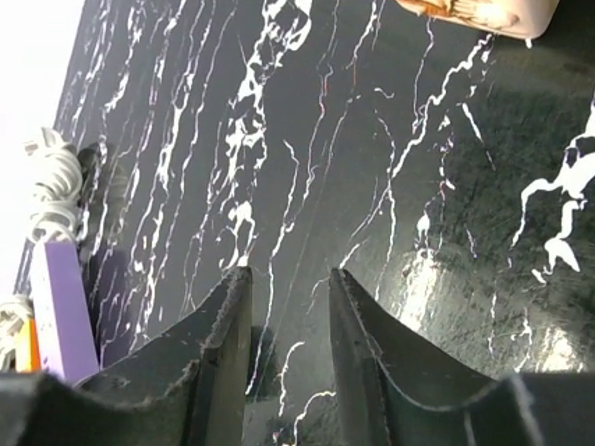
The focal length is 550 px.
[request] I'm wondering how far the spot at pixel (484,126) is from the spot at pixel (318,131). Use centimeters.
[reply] It's about 9.9 cm.
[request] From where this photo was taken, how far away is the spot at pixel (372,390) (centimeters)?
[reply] 7.1 cm.
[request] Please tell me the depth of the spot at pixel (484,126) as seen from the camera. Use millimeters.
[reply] About 205 mm from the camera.
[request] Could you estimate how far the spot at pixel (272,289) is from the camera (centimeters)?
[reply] That's 29.5 cm.
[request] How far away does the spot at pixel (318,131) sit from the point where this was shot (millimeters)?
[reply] I'd estimate 283 mm.
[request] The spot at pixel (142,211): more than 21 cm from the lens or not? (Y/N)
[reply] Y.
